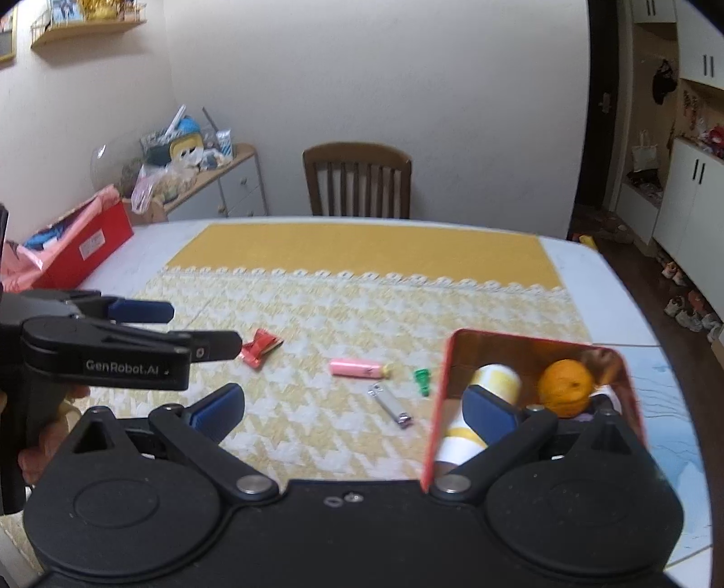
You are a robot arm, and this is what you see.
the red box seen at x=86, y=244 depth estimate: 22.5 inches
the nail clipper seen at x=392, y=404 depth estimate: 12.1 inches
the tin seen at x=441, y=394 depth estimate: 9.5 inches
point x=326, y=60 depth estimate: 37.5 inches
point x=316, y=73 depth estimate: 38.9 inches
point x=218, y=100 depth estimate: 42.6 inches
